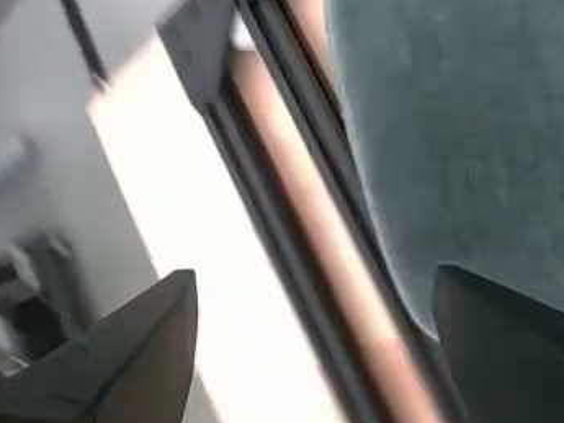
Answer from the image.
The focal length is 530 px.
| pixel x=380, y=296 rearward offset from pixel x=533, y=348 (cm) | 21.0 |
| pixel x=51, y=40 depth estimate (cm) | 171.1 |
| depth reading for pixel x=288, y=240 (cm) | 29.9 |
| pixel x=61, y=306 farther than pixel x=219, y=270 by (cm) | 134.4 |
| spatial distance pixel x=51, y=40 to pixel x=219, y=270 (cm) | 166.7 |
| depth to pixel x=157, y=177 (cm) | 36.2 |
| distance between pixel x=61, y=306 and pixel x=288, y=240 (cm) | 158.9 |
